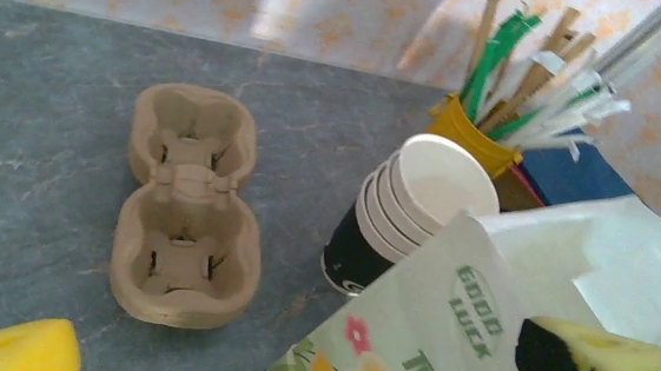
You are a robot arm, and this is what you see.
> Pushing the pulp cup carrier rightward: does that bring it nearer the image centre?
yes
> Seen through the back of a slide of this image, which side holds the paper bag at [434, 359], left or right?
left
> If the gripper swept sideways toward the pulp cup carrier, which of its sides, right or left, would the gripper reach first, as seen from the camera?
right
